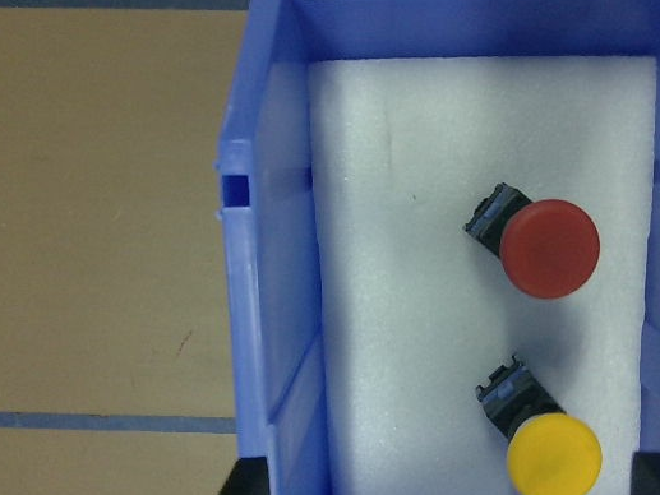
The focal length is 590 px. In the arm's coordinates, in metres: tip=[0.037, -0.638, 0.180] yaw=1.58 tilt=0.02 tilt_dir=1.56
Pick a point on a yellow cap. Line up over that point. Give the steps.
Yellow cap: pixel (555, 454)
Spot straight below the gripper: (419, 333)
Gap right in the image ≈ 0.050 m
Gap up in the image ≈ -0.032 m
Image right, in the arm's axes = (cos(yaw), sin(yaw)) = (cos(1.58), sin(1.58)) = (-0.009, 1.000)
Image up, in the arm's axes = (-sin(yaw), cos(yaw)) = (-1.000, -0.009)
Move = gap right * image right + gap up * image up = 0.050 * (-0.009, 1.000) + (-0.032) * (-1.000, -0.009) = (0.032, 0.050) m
Target = tip + move = (0.037, -0.638) + (0.032, 0.050) = (0.069, -0.588) m
Length of the move = sqrt(0.032^2 + 0.050^2) = 0.059 m
Lined up already (within 0.02 m)? 0.059 >= 0.02, so no
